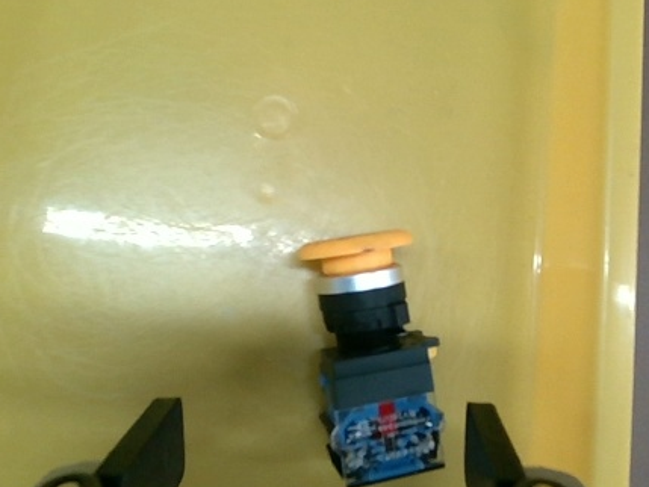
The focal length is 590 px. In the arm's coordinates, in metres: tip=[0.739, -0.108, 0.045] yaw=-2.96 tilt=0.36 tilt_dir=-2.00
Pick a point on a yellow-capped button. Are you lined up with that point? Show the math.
Yellow-capped button: at (372, 369)
Spot straight below the gripper: (308, 402)
Offset right in the image ≈ 0.017 m
Offset up in the image ≈ 0.013 m
Image right, in the arm's axes = (cos(yaw), sin(yaw)) = (cos(-2.96), sin(-2.96)) = (-0.984, -0.181)
Image up, in the arm's axes = (-sin(yaw), cos(yaw)) = (0.181, -0.984)
Move = offset right · image right + offset up · image up = 0.017 · (-0.984, -0.181) + 0.013 · (0.181, -0.984) = (-0.014, -0.016) m
Goal = tip + move = (0.739, -0.108) + (-0.014, -0.016) = (0.725, -0.124) m
Length of the move = √((-0.014)² + (-0.016)²) = 0.021 m
Lined up (within 0.02 m)? 0.021 ≥ 0.02, so no
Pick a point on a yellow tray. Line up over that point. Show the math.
Yellow tray: at (152, 76)
Spot straight below the gripper: (308, 402)
Offset right in the image ≈ -0.057 m
Offset up in the image ≈ 0.115 m
Image right, in the arm's axes = (cos(yaw), sin(yaw)) = (cos(-2.96), sin(-2.96)) = (-0.984, -0.181)
Image up, in the arm's axes = (-sin(yaw), cos(yaw)) = (0.181, -0.984)
Move = offset right · image right + offset up · image up = -0.057 · (-0.984, -0.181) + 0.115 · (0.181, -0.984) = (0.077, -0.103) m
Goal = tip + move = (0.739, -0.108) + (0.077, -0.103) = (0.816, -0.211) m
Length of the move = √(0.077² + (-0.103)²) = 0.129 m
Lined up before the move (within 0.02 m)? 0.129 ≥ 0.02, so no
